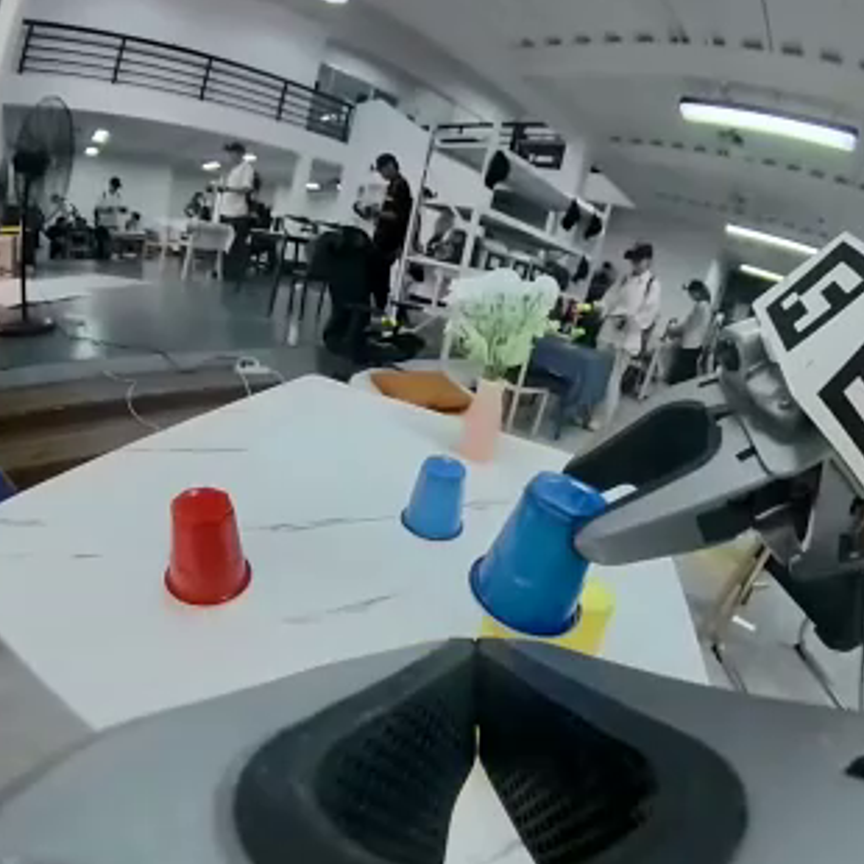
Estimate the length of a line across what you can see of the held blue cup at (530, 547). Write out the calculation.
Actual size ≈ 5.3 cm
Edges: (495, 537), (588, 566)
Size in the image = √((588 - 495)² + (566 - 537)²) = 97 px
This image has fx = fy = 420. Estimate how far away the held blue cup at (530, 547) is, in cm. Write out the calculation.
Distance from the camera = focal length × actual size / size in the image = 420 × 5.3 / 97 = 22.9 cm
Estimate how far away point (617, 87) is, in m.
2.844
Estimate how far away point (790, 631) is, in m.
1.523
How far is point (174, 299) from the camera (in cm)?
342.6
